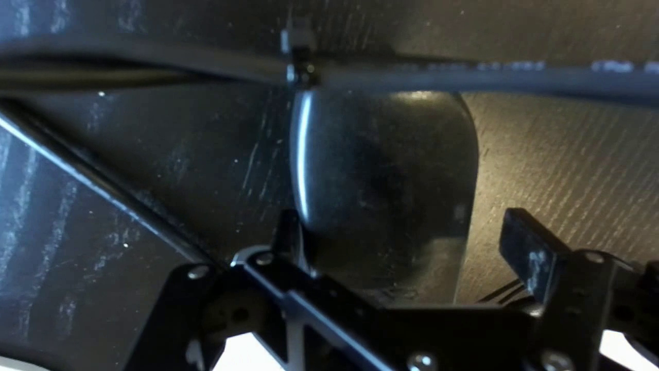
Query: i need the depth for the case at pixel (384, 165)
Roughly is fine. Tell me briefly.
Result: Looks like 6 inches.
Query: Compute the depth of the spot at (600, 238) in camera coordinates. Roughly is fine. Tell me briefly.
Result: Approximately 9 inches.
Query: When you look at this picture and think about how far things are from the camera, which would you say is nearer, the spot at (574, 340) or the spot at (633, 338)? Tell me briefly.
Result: The spot at (574, 340) is nearer the lens.
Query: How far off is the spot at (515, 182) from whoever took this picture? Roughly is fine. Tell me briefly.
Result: I'd estimate 8 inches.
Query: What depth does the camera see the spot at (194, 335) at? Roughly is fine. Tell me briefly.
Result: The depth is 3 inches.
